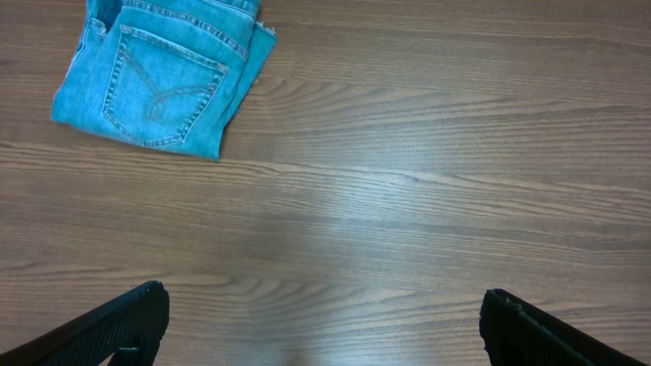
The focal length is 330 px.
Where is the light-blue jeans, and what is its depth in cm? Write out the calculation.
Position in the image: (158, 75)
Endpoints: (78, 43), (250, 86)
Span in the image = √((250 - 78)² + (86 - 43)²) = 177 px
Real span ≈ 23.8 cm
Depth = focal length · real span / span in the image = 330 · 23.8 / 177 = 44.4 cm
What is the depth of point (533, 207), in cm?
46.1
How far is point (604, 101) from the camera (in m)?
0.477
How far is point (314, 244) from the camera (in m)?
0.454
